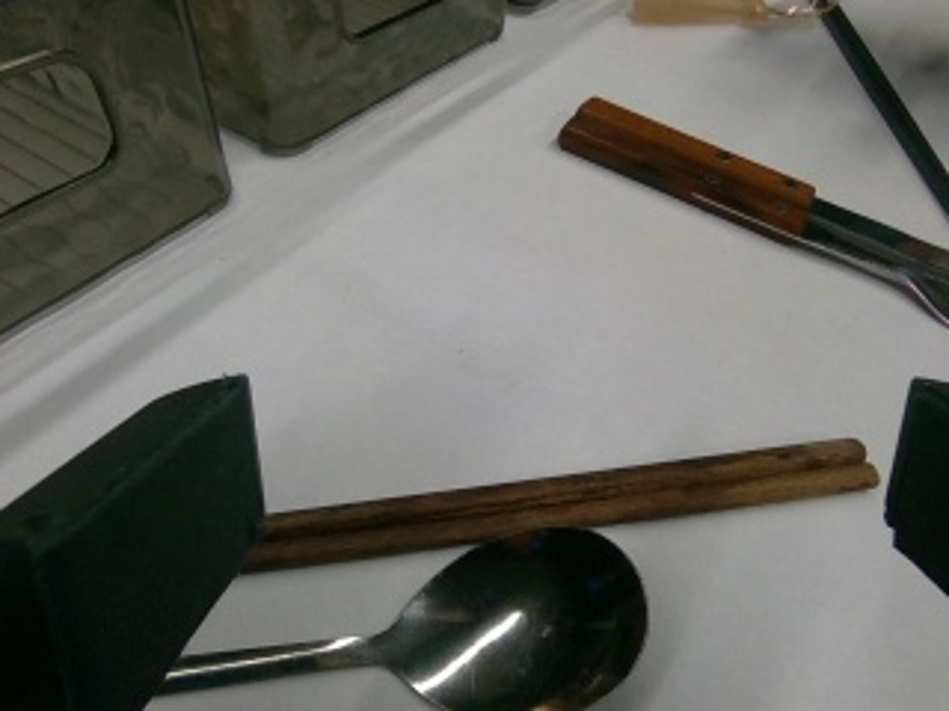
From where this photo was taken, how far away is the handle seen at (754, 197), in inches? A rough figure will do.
9 in.
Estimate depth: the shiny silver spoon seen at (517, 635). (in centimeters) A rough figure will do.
13 cm.
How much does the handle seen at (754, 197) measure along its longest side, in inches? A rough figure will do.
4 in.
